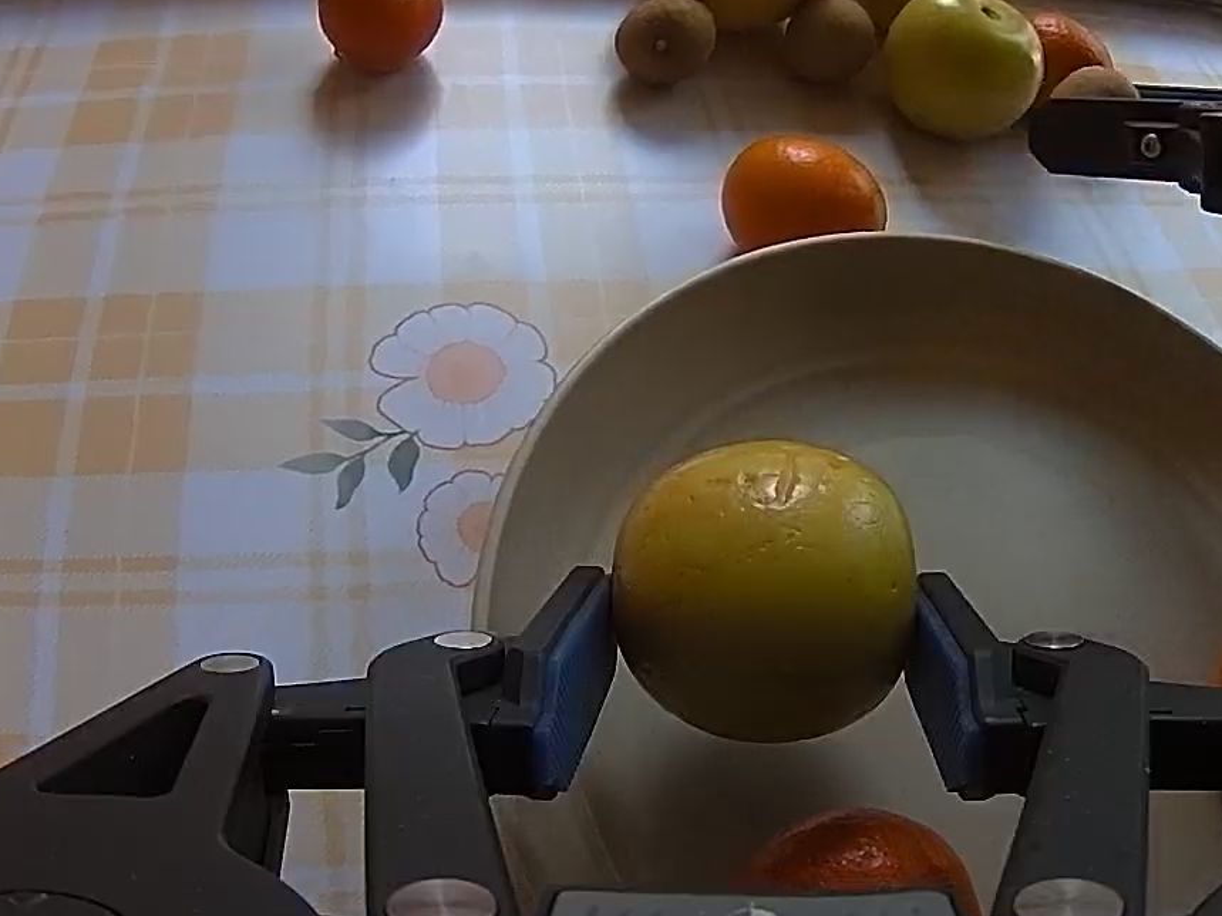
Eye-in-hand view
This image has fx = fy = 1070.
1. Suppose the green apple at (959, 50) stays put and the yellow fruit at (770, 558) gets nudged toward it. Seen from the camera, does the yellow fruit at (770, 558) slide left or right?
A: right
B: left
A
2. To place a cup beside the small brown fruit at (667, 37) on the side away from the green apple at (959, 50), should it go left or right of the small brown fruit at (667, 37) in the image?
A: left
B: right
A
3. Using top-left origin pixel coordinates, which of the green apple at (959, 50) or the yellow fruit at (770, 558) has the minimum vertical coordinate?
A: the yellow fruit
B: the green apple
B
4. Scanning upward from the bottom edge of the image, which of the small brown fruit at (667, 37) or the yellow fruit at (770, 558) do you hit first?
A: the yellow fruit
B: the small brown fruit
A
